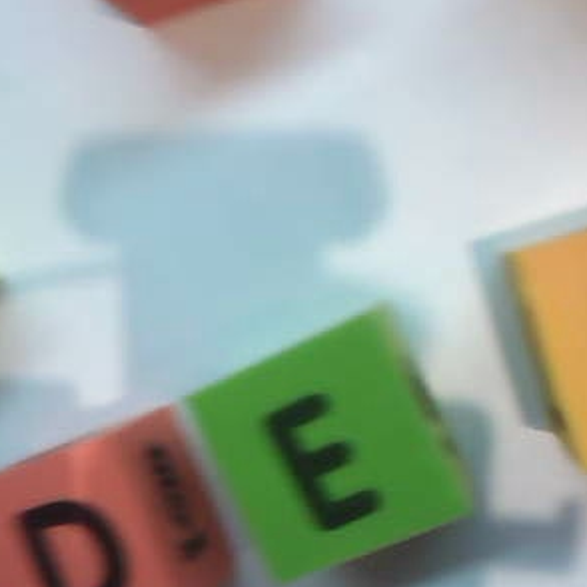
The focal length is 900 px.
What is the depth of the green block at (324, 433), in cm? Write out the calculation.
True size ≈ 5.0 cm
Endpoints: (285, 352), (380, 548)
Size in the image = sqrt((380 - 285)^2 + (548 - 352)^2) = 218 px
Distance from the camera = focal length * true size / size in the image = 900 * 5.0 / 218 = 20.6 cm
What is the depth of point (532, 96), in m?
0.230
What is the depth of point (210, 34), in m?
0.246
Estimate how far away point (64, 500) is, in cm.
22.4
